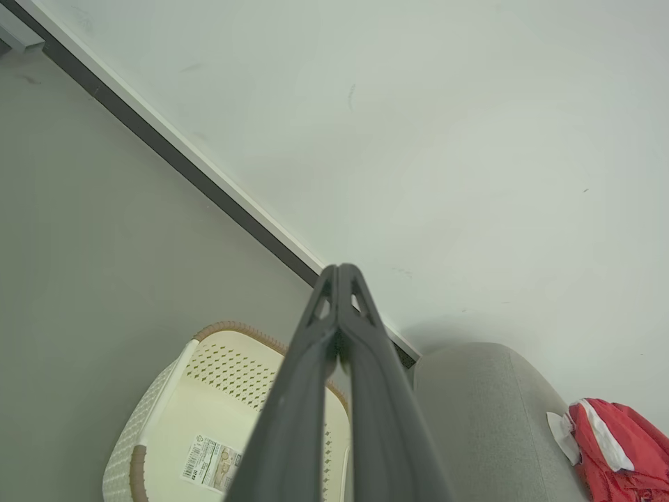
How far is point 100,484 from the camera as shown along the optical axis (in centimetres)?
36.9

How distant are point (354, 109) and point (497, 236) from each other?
1.220 ft

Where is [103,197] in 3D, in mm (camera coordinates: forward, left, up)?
(542, 370, 86)

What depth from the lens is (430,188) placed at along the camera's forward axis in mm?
638

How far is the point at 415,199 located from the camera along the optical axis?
65.6cm

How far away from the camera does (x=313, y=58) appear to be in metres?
0.535

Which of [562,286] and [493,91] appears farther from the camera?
[562,286]

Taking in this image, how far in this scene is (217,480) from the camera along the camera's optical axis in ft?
1.495

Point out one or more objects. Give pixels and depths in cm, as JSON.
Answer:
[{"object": "printed label", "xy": [210, 464], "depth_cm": 46.3}]

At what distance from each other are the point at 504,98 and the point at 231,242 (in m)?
0.555

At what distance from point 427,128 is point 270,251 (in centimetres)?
42.0

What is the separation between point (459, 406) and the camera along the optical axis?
25.31 inches

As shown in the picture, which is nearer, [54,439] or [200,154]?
[54,439]

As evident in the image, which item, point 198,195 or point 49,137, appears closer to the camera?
point 49,137

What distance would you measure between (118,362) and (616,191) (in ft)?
2.779

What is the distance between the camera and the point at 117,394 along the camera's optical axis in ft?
1.404

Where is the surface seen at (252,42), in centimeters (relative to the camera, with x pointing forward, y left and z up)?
(53.1, 12.6, 32.1)

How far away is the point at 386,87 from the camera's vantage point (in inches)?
21.55
